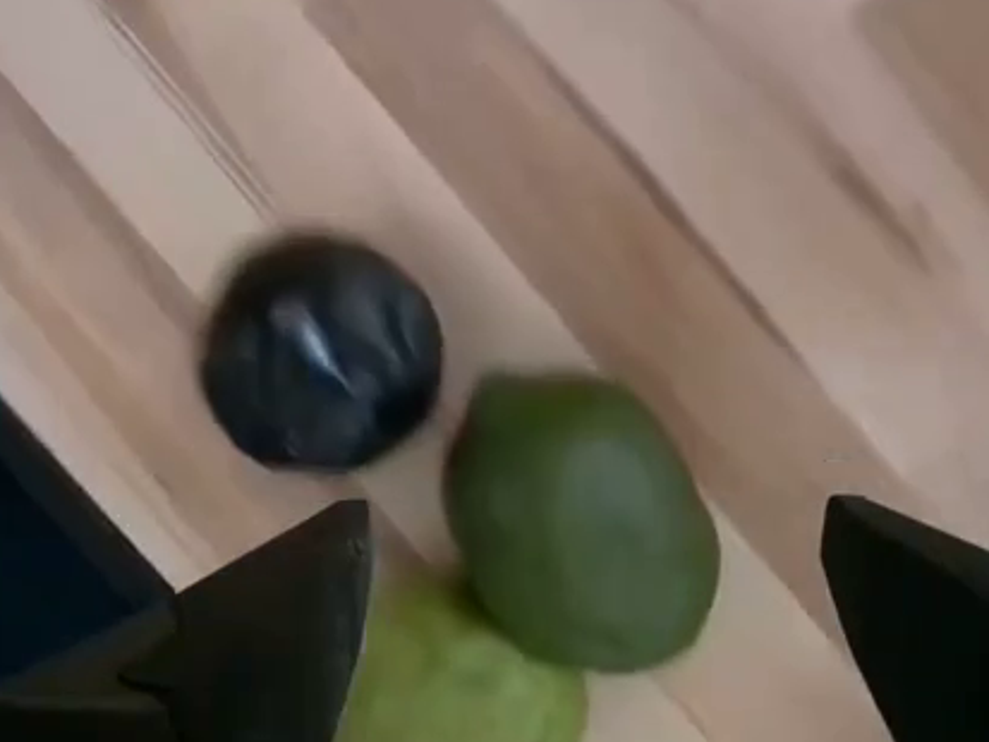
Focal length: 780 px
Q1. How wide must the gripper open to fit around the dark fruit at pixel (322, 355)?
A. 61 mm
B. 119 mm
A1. A

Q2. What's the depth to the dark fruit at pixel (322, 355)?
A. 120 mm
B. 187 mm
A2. B

